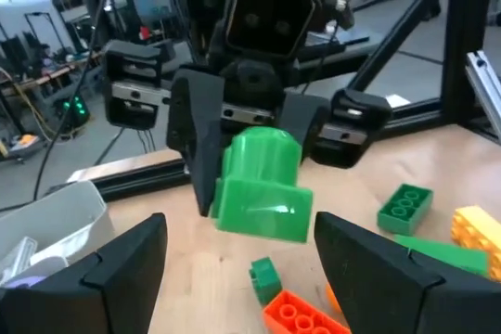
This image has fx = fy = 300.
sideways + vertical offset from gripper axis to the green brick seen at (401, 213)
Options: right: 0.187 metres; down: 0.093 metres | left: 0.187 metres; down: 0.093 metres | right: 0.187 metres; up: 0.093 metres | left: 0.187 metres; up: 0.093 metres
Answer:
right: 0.187 metres; down: 0.093 metres
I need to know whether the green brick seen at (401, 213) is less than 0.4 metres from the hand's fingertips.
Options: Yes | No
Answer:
Yes
